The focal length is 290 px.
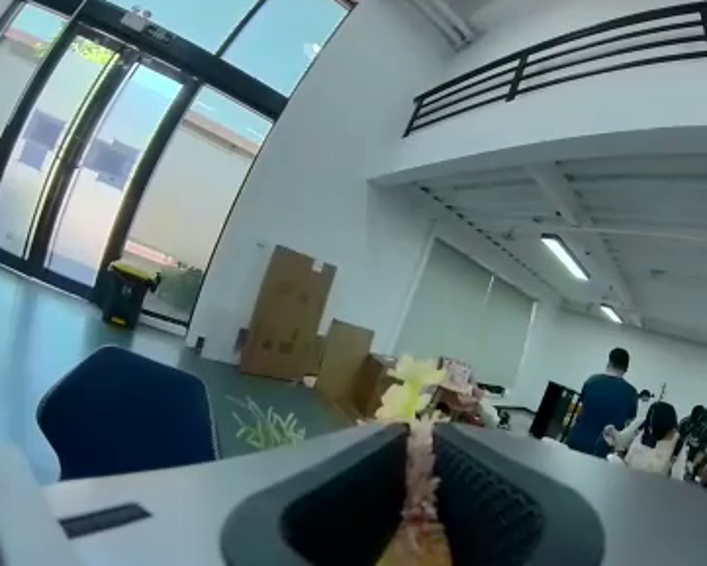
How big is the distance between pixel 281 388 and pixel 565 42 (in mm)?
4057

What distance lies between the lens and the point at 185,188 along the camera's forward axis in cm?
296.5

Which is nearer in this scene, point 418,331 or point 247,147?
point 247,147

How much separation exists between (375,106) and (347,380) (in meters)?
3.36

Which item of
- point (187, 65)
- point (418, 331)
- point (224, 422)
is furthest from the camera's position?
point (418, 331)

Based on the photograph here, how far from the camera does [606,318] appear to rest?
4.35 meters

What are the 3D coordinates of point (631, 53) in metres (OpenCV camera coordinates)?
(1.685, -1.546, 1.083)

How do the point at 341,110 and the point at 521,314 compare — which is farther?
the point at 521,314

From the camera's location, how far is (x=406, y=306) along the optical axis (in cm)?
396.9

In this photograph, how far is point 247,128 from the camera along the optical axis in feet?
10.23

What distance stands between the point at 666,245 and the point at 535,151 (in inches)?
75.35

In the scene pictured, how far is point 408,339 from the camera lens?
13.588 feet

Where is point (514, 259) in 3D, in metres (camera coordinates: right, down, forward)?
(2.858, -0.439, 4.788)

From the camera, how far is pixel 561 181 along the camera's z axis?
6.380 feet

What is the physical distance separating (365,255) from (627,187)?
2.81 metres

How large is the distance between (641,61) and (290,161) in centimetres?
315.3

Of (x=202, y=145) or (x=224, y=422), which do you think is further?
(x=202, y=145)

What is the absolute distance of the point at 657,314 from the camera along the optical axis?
334.0cm

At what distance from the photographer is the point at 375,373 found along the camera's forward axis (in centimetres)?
352.7

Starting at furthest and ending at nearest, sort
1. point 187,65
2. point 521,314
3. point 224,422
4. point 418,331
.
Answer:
point 521,314 > point 418,331 > point 187,65 > point 224,422

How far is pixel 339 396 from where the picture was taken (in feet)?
11.72

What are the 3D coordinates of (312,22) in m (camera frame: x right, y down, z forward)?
(-0.664, -3.129, 3.004)

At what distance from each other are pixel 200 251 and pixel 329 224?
1420mm
